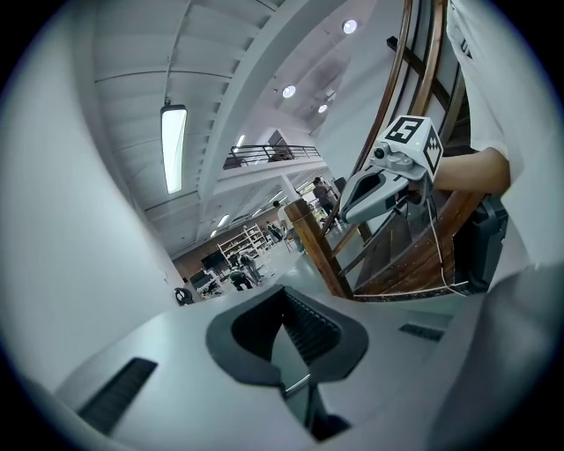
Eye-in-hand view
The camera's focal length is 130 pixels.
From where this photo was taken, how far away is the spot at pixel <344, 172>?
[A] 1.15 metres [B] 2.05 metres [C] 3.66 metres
[B] 2.05 metres
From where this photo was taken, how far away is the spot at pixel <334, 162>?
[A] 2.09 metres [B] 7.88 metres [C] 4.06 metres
[A] 2.09 metres
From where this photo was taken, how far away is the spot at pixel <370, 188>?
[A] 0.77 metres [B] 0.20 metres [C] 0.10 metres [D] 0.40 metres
[B] 0.20 metres
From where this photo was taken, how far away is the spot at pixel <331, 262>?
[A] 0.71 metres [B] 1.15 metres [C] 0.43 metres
[B] 1.15 metres
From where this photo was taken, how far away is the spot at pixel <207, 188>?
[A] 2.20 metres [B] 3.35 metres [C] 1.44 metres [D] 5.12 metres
[A] 2.20 metres
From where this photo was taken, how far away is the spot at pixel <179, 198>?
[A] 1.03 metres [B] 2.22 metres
[B] 2.22 metres
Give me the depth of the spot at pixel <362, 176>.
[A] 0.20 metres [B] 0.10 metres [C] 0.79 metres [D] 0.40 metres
[A] 0.20 metres
